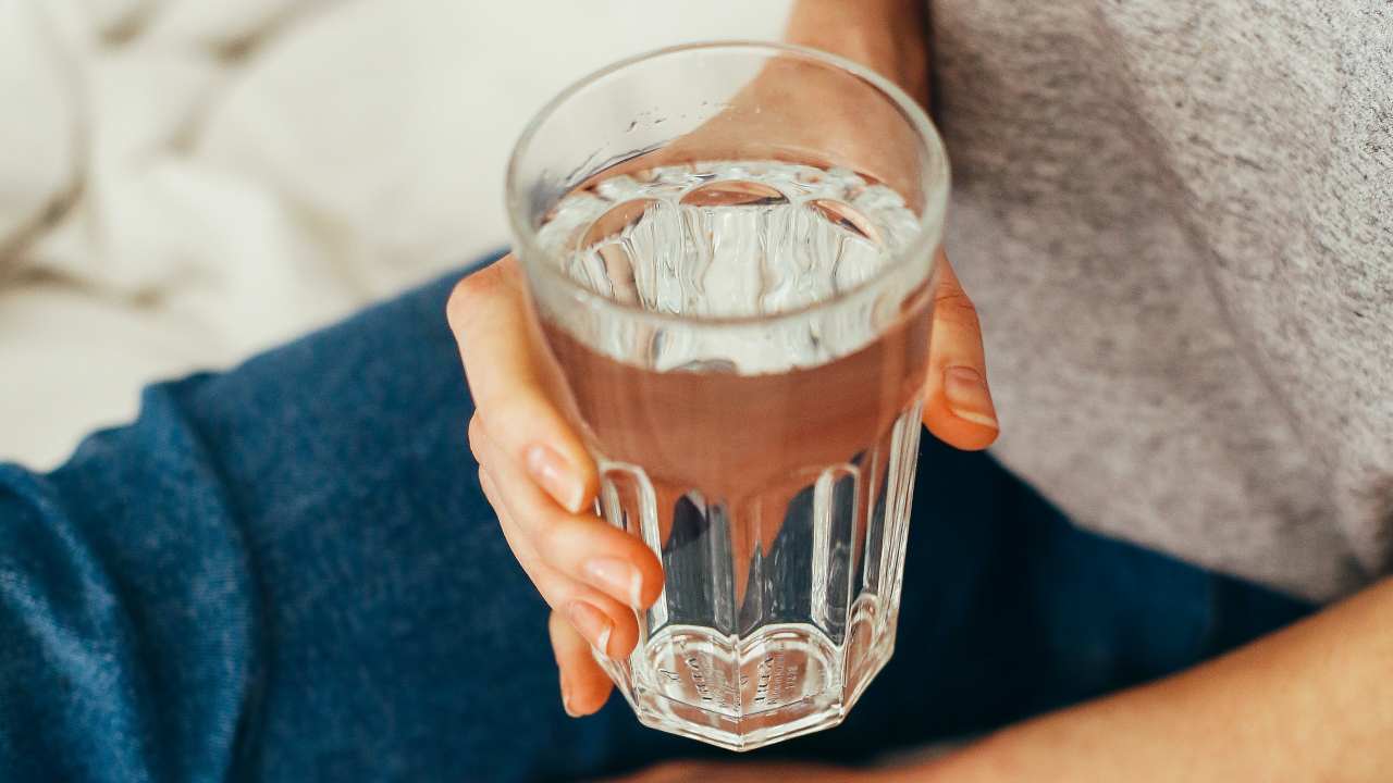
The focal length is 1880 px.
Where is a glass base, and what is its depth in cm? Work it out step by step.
Location: (757, 683)
Endpoints: (627, 697), (889, 658)
Size in the image = √((889 − 627)² + (697 − 658)²) = 265 px
Actual size ≈ 6.0 cm
Distance from the camera = focal length × actual size ÷ size in the image = 1880 × 6.0 ÷ 265 = 42.6 cm
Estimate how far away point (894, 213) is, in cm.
37.3
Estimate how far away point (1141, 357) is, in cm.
55.9
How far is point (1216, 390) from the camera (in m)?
0.560
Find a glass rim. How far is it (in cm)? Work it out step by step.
Location: (767, 48)
Endpoints: (505, 202), (948, 169)
Size in the image = √((948 − 505)² + (202 − 169)²) = 444 px
Actual size ≈ 8.4 cm
Distance from the camera = focal length × actual size ÷ size in the image = 1880 × 8.4 ÷ 444 = 35.6 cm
